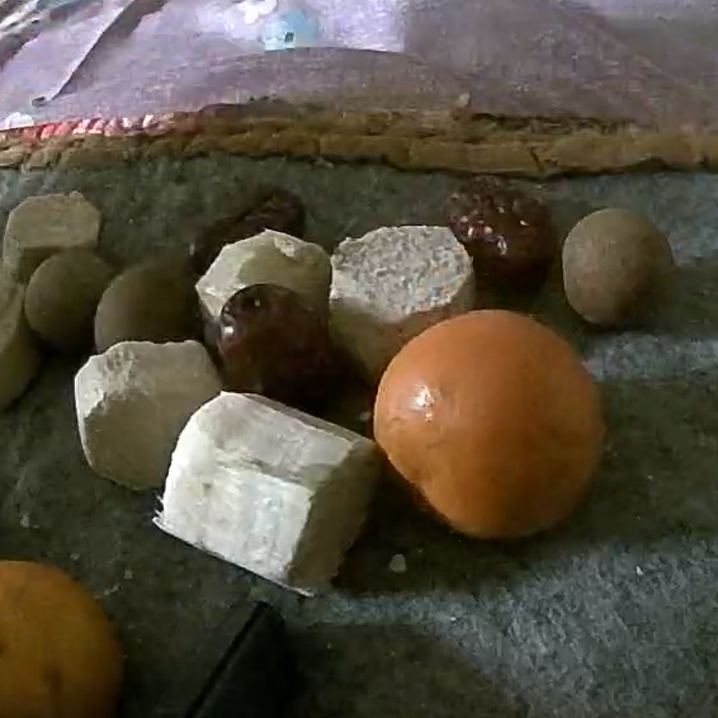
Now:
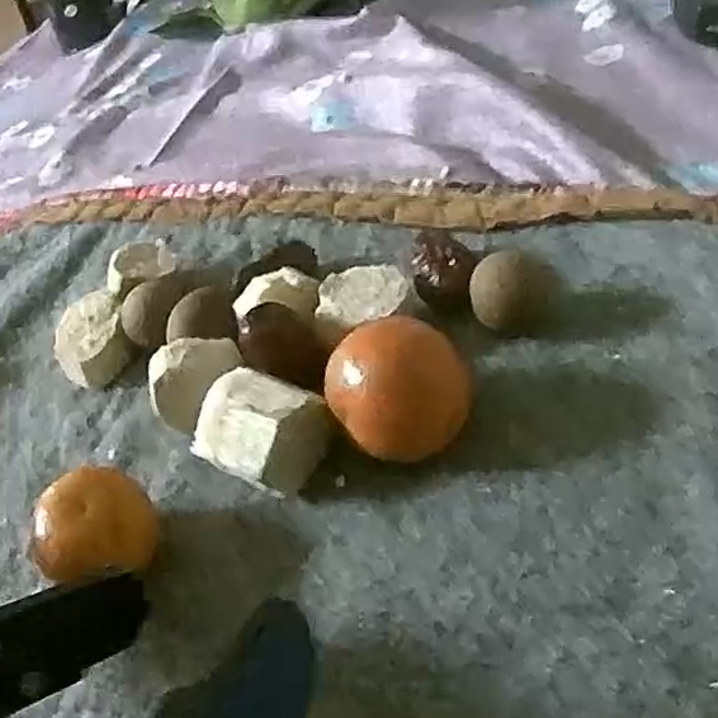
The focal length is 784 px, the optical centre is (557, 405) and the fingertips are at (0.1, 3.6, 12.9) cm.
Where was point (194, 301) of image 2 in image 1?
[134, 282]
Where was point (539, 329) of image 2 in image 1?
[650, 319]
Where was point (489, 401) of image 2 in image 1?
[603, 428]
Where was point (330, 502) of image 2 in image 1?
[385, 597]
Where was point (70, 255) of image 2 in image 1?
out of view
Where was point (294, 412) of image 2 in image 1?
[334, 472]
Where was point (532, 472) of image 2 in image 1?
[697, 539]
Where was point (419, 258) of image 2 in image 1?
[471, 215]
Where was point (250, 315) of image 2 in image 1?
[235, 304]
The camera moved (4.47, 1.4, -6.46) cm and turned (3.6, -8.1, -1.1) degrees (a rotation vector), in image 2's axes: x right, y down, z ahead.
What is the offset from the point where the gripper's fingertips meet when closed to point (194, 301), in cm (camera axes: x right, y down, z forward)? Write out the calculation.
Match in image 1: (134, 282)
Lens distortion: large, but it mostly cancels out here
Corrected for the turn = (134, 282) rotated by (-3.6, 8.1, 1.1) degrees = (272, 332)
Disparity in x = 272 - 194 = 78 px
Pixels from centre = 272 - 557 = -285 px
Depth = (focal length · move right - pixels from centre · move ahead) / disparity = (784 · 4.47 - (-285) · (-6.46)) / 78 = (3504.48 - 1841.1) / 78 = 1663.38 / 78 = 21.3 cm
Right of the camera ≈ -10.7 cm
Down from the camera ≈ -3.1 cm
Offset = (right, down, depth) - fingertips = (-10.7, -3.1, 21.3) - (0.1, 3.6, 12.9) = (-10.8, -6.7, 8.4) cm
Between the fingers? no
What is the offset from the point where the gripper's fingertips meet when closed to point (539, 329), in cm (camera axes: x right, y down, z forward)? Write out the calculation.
Match in image 1: (650, 319)
Lens distortion: small
Corrected for the turn = (650, 319) rotated by (-3.6, 8.1, 1.1) degrees = (766, 370)
Disparity in x = 766 - 539 = 227 px
Pixels from centre = 766 - 557 = 209 px
Depth = (focal length · move right - pixels from centre · move ahead) / disparity = (784 · 4.47 - 209 · (-6.46)) / 227 = (3504.48 - (-1350.14)) / 227 = 4854.62 / 227 = 21.4 cm
Right of the camera = (x - centre x) · depth / focal length = (539 - 557) · 21.4 / 784 = -0.5 cm
Down from the camera = (y - centre y) · depth / focal length = (329 - 405) · 21.4 / 784 = -2.1 cm
Offset = (right, down, depth) - fingertips = (-0.5, -2.1, 21.4) - (0.1, 3.6, 12.9) = (-0.6, -5.7, 8.5) cm
Between the fingers? no
